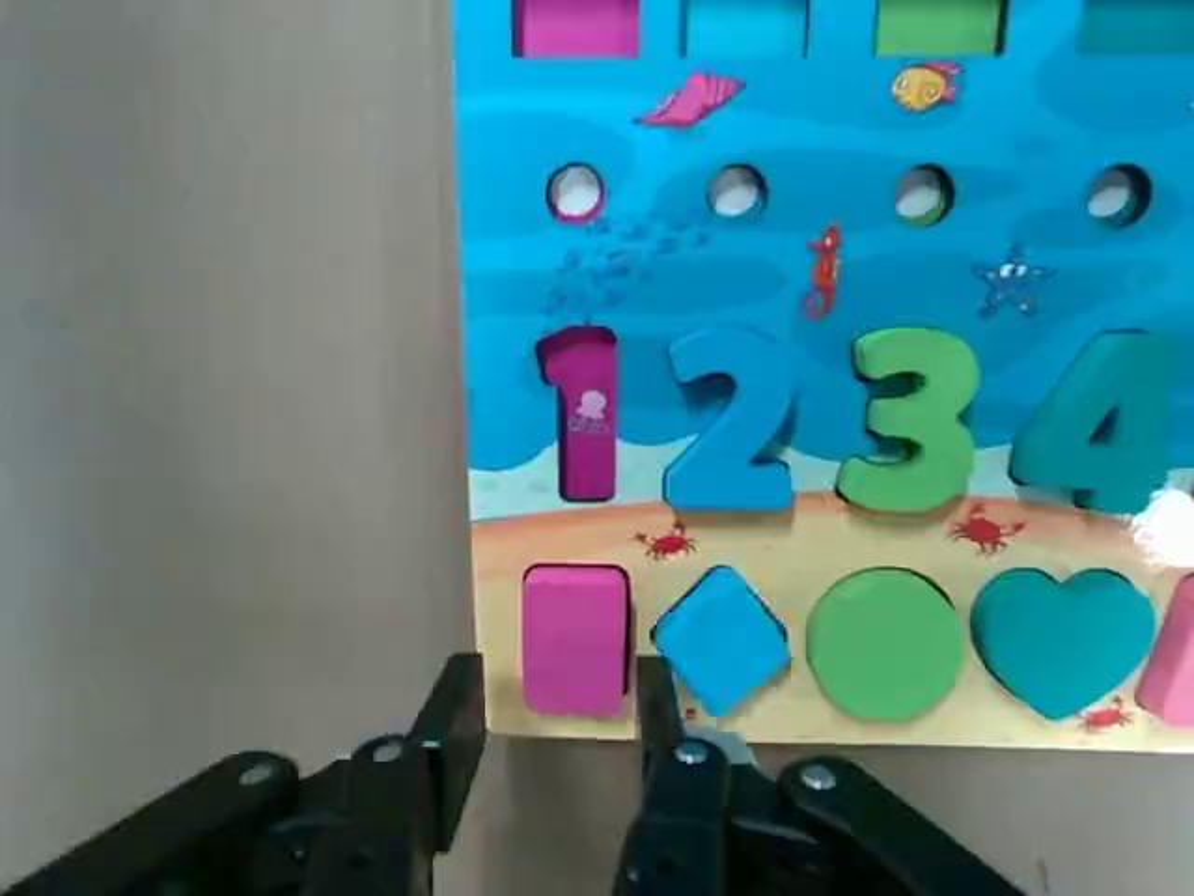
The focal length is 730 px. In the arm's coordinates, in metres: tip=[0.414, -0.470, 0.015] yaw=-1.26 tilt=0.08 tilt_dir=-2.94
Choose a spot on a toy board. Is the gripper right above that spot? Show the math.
Toy board: at (827, 284)
Spot straight below the gripper: (565, 673)
Error right in the image ≈ 0.055 m
Error up in the image ≈ 0.086 m
Image right, in the arm's axes = (cos(yaw), sin(yaw)) = (cos(-1.26), sin(-1.26)) = (0.306, -0.952)
Image up, in the arm's axes = (-sin(yaw), cos(yaw)) = (0.952, 0.306)
Move = error right × image right + error up × image up = 0.055 × (0.306, -0.952) + 0.086 × (0.952, 0.306) = (0.099, -0.026) m
Target = tip + move = (0.414, -0.470) + (0.099, -0.026) = (0.513, -0.496) m
Length of the move = √(0.099² + (-0.026)²) = 0.102 m
Lined up (within 0.02 m)? 0.102 ≥ 0.02, so no
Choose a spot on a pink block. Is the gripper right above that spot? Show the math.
Pink block: at (573, 605)
Spot straight below the gripper: (565, 673)
Error right in the image ≈ 0.002 m
Error up in the image ≈ 0.016 m
Image right, in the arm's axes = (cos(yaw), sin(yaw)) = (cos(-1.26), sin(-1.26)) = (0.306, -0.952)
Image up, in the arm's axes = (-sin(yaw), cos(yaw)) = (0.952, 0.306)
Move = error right × image right + error up × image up = 0.002 × (0.306, -0.952) + 0.016 × (0.952, 0.306) = (0.016, 0.003) m
Target = tip + move = (0.414, -0.470) + (0.016, 0.003) = (0.430, -0.467) m
Length of the move = √(0.016² + 0.003²) = 0.016 m
Lined up (within 0.02 m)? 0.016 < 0.02, so yes
